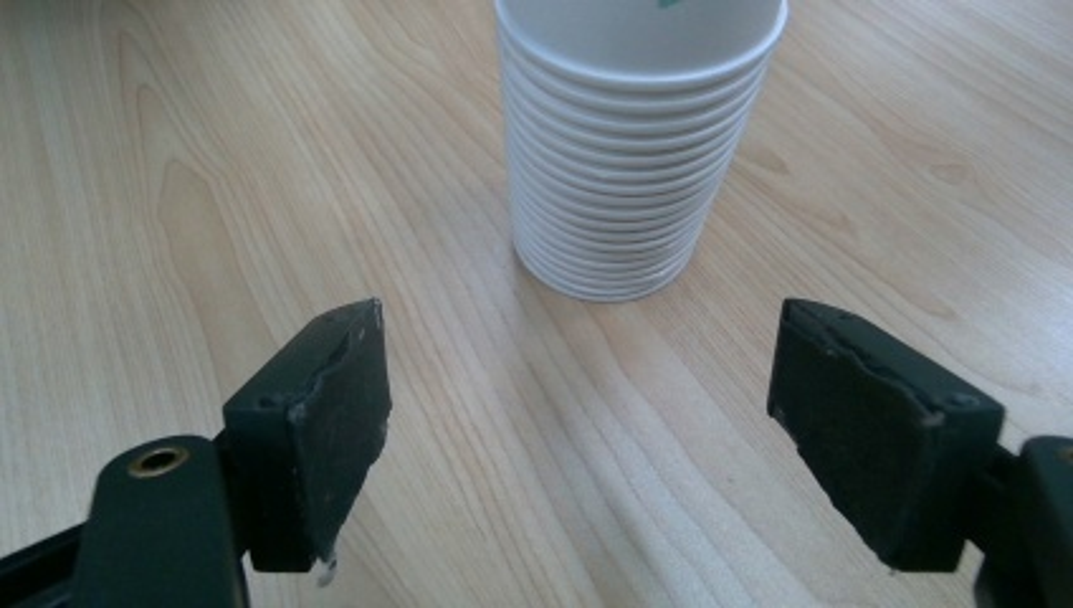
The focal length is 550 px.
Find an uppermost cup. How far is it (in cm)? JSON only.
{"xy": [628, 44], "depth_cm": 11.5}
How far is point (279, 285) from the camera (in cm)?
20.8
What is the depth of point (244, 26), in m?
0.29
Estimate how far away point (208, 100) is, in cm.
26.0
